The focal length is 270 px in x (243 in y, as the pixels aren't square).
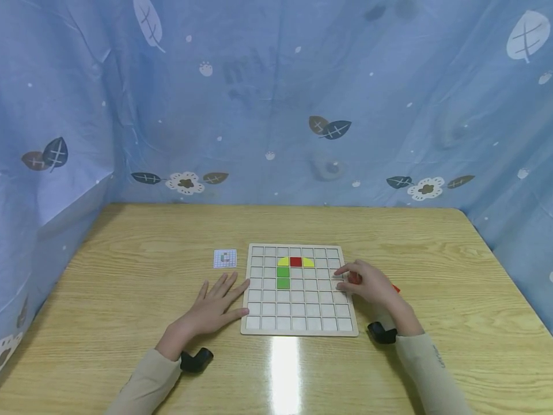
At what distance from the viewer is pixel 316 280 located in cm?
58.3

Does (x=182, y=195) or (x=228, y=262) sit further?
(x=182, y=195)

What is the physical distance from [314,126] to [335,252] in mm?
322

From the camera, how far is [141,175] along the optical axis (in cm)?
63.8

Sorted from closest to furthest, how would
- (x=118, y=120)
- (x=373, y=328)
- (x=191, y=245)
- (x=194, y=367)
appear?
(x=194, y=367) < (x=373, y=328) < (x=118, y=120) < (x=191, y=245)

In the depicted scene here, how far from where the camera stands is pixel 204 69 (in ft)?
1.47

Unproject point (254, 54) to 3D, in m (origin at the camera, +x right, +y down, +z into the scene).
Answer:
(-0.036, -0.277, 0.441)

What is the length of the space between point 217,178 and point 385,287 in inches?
17.81

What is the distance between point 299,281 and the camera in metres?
0.58

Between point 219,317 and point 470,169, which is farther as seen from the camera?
point 470,169

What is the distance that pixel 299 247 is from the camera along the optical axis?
64.3 cm

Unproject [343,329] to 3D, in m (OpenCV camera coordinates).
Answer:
(0.128, 0.260, 0.514)

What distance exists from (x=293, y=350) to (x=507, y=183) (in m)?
0.64

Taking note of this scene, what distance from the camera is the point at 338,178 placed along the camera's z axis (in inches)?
26.31

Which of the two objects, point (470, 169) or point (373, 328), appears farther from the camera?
point (470, 169)

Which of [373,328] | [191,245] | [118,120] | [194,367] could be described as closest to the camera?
[194,367]

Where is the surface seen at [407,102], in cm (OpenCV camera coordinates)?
(24.8, -22.0, 50.9)

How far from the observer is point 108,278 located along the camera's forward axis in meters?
0.57

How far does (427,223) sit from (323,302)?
39.2 cm

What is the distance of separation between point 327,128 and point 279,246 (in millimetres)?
314

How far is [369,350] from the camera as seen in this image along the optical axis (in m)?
0.49

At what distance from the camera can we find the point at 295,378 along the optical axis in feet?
1.49

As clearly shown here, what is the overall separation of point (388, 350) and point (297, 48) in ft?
1.94
